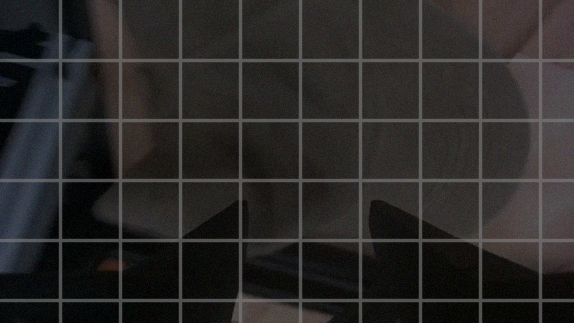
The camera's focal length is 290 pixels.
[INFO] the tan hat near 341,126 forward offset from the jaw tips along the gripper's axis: 2.2 inches.
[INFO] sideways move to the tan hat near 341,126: Right by 0.7 inches.
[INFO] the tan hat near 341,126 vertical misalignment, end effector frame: Up by 0.8 inches.
